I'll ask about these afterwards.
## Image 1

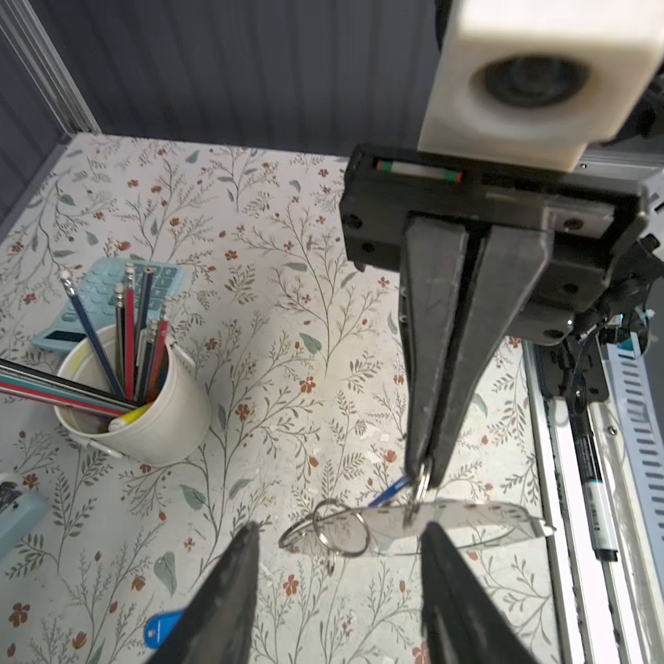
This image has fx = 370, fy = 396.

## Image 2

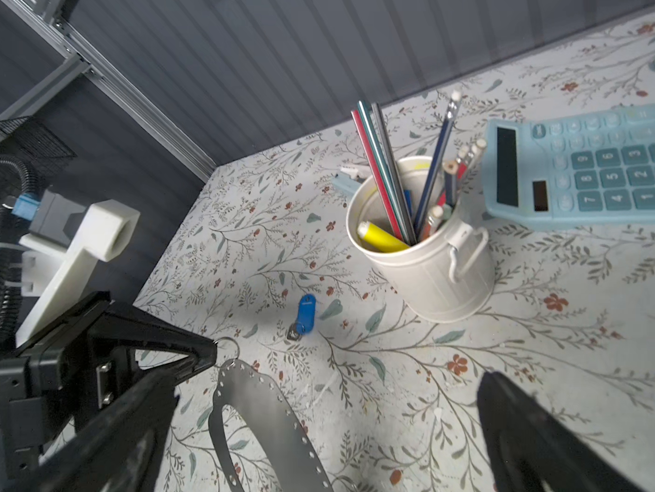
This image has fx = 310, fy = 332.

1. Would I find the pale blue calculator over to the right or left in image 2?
right
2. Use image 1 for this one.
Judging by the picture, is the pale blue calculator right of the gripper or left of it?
left
